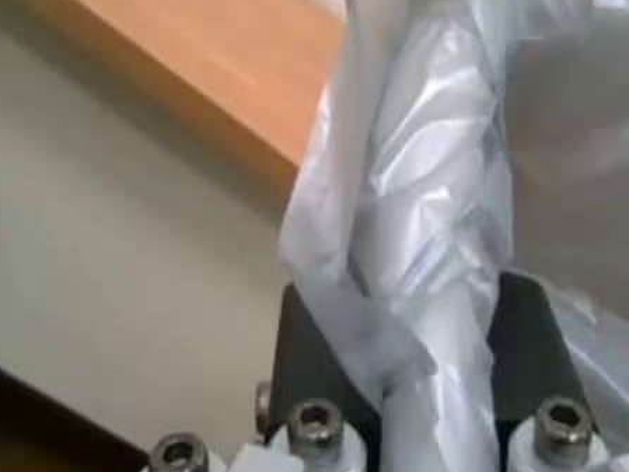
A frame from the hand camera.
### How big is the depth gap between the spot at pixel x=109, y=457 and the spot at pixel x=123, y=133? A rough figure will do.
35 cm

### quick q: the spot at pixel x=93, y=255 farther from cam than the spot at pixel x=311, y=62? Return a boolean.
False

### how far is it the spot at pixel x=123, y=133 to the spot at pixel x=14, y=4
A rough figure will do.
6 cm

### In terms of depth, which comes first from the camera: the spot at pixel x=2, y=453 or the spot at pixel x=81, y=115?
The spot at pixel x=81, y=115

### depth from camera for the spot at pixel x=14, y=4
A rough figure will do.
30 cm

